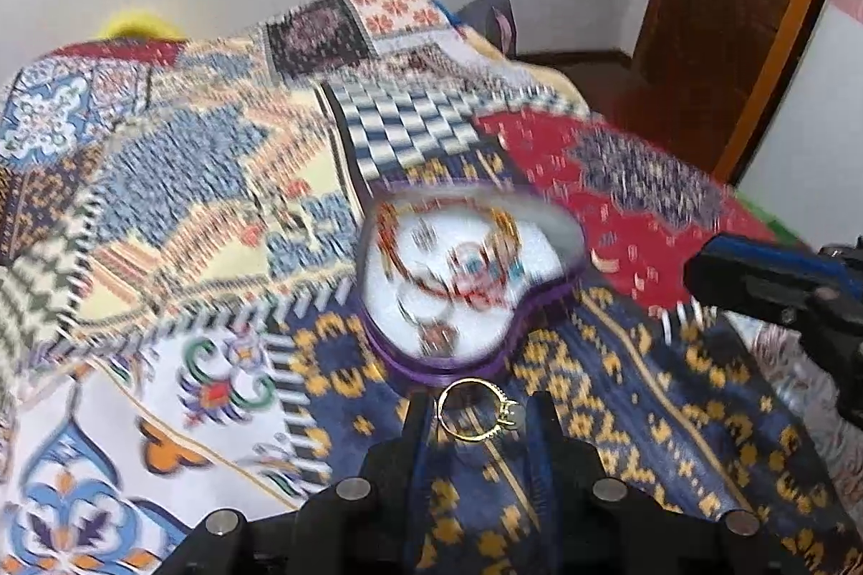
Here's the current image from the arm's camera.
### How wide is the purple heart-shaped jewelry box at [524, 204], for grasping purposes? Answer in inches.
About 3.4 in

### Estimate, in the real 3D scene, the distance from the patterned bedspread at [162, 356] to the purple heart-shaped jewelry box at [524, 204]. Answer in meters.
About 0.178 m

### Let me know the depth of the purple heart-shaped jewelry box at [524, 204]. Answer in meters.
About 0.198 m

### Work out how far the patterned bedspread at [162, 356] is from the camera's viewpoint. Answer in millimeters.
About 153 mm

